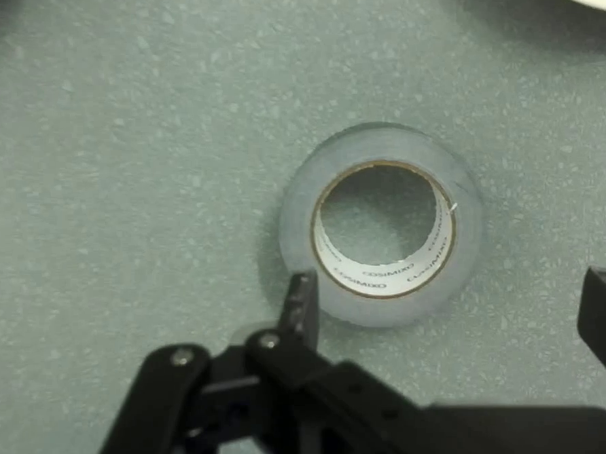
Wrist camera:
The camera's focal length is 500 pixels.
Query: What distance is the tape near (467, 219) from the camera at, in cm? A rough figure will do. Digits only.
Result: 27
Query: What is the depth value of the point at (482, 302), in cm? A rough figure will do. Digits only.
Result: 34
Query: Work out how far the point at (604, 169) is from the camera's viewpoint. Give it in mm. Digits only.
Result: 307
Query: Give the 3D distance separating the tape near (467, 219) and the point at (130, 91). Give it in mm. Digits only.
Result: 222
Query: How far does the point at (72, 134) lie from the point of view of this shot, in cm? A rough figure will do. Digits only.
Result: 34
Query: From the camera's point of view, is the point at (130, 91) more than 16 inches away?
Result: nope
